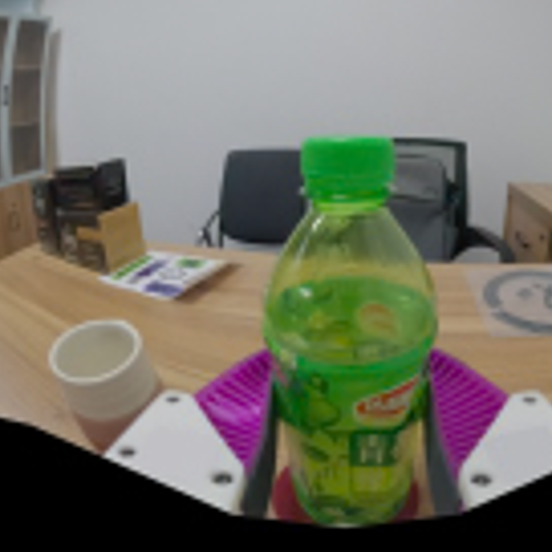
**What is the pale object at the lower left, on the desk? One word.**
Cup

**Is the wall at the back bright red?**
No, it's pale grey.

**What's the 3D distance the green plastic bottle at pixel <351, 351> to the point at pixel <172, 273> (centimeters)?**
Around 46.2 centimetres

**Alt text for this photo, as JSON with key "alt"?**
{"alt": "A gripper around a bottle of drink on a wooden desk, with a cup and office chairs nearby"}

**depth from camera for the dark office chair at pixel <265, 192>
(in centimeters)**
Around 137.5 centimetres

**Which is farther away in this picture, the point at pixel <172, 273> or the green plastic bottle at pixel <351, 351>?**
The point at pixel <172, 273>

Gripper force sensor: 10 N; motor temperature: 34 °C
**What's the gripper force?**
The gripper force reads 10 N.

